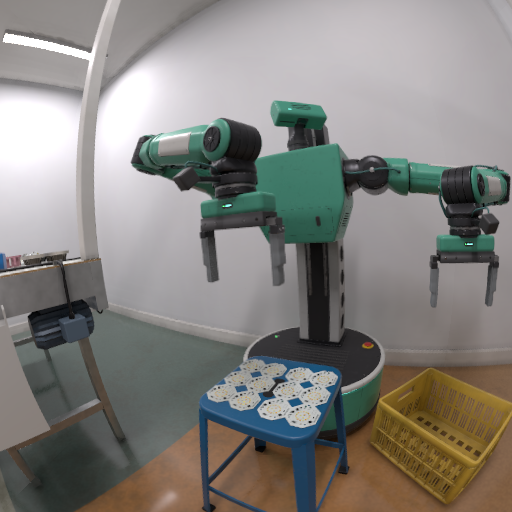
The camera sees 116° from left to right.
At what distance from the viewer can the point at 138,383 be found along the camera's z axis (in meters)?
1.174

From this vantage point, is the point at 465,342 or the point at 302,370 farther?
the point at 465,342

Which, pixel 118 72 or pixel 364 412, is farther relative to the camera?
pixel 118 72

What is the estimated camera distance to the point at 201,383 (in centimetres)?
119.9

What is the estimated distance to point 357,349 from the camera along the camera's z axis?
35.92 inches

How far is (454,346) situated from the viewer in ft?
3.195

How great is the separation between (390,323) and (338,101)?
1197 mm

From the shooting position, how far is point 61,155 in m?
2.139

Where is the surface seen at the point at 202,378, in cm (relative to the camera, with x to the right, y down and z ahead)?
(-29.2, 66.8, 124.9)

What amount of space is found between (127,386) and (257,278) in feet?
3.263

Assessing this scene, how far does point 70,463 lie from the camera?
0.531 meters

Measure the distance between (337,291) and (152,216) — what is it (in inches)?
63.29

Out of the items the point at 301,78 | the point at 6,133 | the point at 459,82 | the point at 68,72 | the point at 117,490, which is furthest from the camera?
the point at 68,72

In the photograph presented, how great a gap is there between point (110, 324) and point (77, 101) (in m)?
2.712

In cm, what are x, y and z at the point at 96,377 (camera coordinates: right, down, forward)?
(-56.7, 43.2, 70.3)

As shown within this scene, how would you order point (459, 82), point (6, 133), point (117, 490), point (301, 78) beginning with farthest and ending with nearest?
point (6, 133) > point (301, 78) > point (459, 82) > point (117, 490)

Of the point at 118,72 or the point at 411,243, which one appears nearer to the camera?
the point at 411,243

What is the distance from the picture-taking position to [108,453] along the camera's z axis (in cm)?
64.1

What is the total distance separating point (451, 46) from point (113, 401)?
8.435 feet

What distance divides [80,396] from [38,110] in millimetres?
2946

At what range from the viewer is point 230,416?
1.275 ft

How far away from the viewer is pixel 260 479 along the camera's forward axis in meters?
0.587

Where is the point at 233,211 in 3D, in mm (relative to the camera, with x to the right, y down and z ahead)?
(-32, -63, 354)
